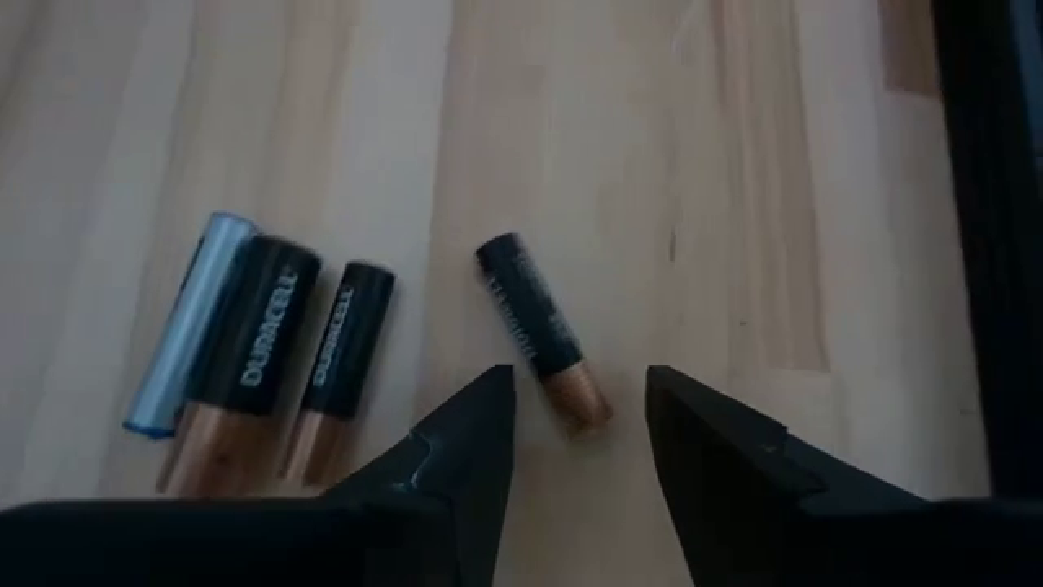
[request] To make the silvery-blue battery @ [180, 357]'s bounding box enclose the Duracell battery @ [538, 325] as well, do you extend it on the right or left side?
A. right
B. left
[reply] A
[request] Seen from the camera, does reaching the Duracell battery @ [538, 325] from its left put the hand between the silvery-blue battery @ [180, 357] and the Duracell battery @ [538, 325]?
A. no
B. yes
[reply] B
